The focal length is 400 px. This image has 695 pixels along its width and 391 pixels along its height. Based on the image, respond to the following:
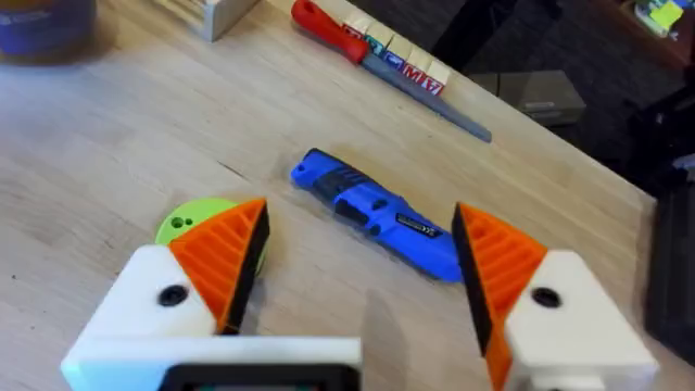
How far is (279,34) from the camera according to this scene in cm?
49.0

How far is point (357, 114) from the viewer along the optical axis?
479 millimetres

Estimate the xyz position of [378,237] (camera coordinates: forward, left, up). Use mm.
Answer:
(387, -26, -46)

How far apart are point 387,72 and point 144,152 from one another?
299mm

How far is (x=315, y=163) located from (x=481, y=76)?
167.3 centimetres

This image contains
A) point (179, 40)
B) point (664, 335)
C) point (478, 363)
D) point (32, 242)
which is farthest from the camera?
point (664, 335)

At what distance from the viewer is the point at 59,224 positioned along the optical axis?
0.322 meters

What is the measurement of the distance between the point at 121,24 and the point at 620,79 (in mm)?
2885

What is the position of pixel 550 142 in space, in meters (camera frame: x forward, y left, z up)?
(0.583, -0.290, 0.069)

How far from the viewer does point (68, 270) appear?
1.019 ft

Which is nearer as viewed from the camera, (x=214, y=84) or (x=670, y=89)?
(x=214, y=84)

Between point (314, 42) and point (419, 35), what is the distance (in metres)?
1.658

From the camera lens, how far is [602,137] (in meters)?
2.163

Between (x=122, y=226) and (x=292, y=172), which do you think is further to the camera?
(x=292, y=172)

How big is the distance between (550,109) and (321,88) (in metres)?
1.745

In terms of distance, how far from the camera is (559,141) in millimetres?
592

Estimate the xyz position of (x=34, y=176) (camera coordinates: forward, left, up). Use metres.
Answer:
(0.330, 0.265, 0.011)

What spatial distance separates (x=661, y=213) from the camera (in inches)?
22.71

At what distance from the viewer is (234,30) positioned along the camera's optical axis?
467 mm

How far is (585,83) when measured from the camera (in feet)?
7.690

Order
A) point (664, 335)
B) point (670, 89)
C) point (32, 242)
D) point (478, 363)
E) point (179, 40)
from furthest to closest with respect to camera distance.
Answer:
point (670, 89) → point (664, 335) → point (179, 40) → point (478, 363) → point (32, 242)

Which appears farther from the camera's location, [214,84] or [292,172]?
[214,84]

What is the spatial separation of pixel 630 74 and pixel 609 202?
2579mm
